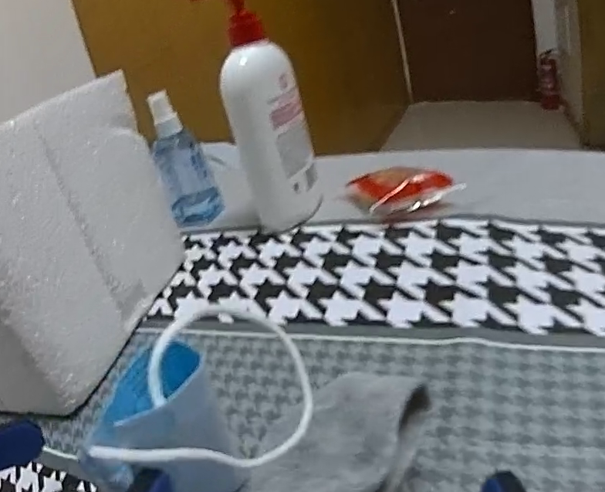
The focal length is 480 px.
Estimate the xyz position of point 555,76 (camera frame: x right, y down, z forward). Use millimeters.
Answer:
(1834, -1375, 3033)

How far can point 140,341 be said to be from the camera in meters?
0.29

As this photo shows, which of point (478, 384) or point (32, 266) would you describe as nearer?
point (478, 384)

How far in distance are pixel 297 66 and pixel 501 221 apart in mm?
1622

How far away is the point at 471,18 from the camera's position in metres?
3.23

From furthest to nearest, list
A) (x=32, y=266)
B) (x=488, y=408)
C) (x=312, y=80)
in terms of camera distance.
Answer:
1. (x=312, y=80)
2. (x=32, y=266)
3. (x=488, y=408)

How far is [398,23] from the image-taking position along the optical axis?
3.46 metres

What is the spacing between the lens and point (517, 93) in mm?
3397

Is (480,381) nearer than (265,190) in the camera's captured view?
Yes

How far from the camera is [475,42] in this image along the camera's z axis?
130.42 inches

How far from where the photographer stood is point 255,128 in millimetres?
337

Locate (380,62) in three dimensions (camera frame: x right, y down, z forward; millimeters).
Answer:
(495, -1246, 2966)

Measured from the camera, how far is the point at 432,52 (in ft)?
11.44

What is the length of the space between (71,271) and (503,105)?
3732 millimetres

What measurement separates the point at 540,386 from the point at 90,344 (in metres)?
0.24

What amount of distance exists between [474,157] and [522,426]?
317mm

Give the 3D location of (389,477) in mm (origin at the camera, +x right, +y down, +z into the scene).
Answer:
(28, 73, 136)

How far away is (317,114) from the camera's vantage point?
6.433 ft

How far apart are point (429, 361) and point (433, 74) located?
12.465 ft

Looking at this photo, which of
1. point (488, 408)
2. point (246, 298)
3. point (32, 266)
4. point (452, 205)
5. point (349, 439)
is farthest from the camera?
point (452, 205)

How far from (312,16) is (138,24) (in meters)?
0.81

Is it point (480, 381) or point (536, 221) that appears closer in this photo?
point (480, 381)

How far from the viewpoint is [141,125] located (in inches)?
64.48
